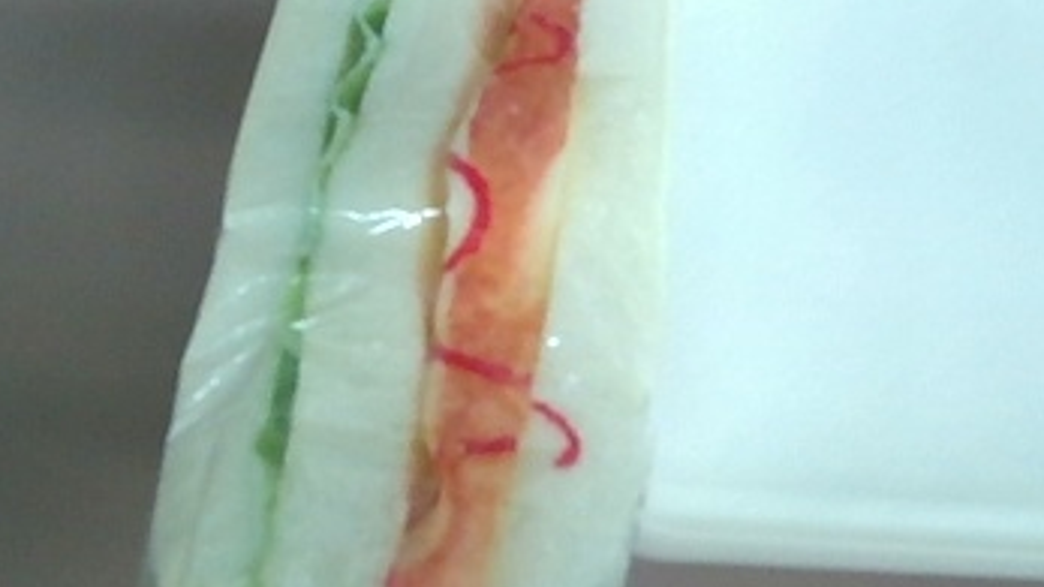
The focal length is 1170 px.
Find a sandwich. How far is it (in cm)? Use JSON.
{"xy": [404, 459], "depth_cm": 10.4}
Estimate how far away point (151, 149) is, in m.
0.32
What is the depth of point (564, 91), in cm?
12.3
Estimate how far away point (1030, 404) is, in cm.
33.7
